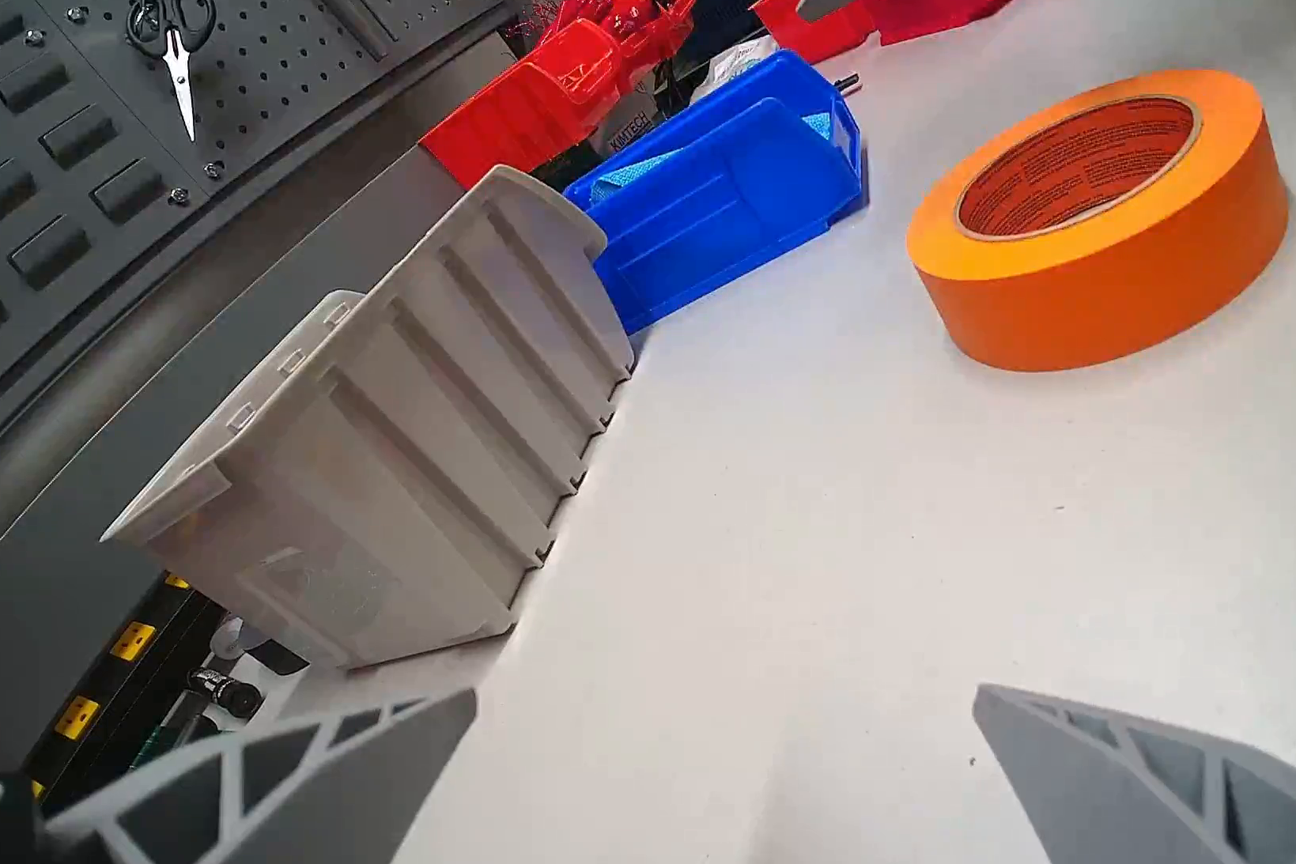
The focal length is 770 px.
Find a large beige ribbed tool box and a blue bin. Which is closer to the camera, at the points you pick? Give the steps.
Large beige ribbed tool box: pixel (367, 496), depth: about 26.3 cm
Blue bin: pixel (753, 169), depth: about 38.6 cm
Depths: 26.3 < 38.6
Closer: large beige ribbed tool box
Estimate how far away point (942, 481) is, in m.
0.225
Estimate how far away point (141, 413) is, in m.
0.426
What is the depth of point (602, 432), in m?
0.389
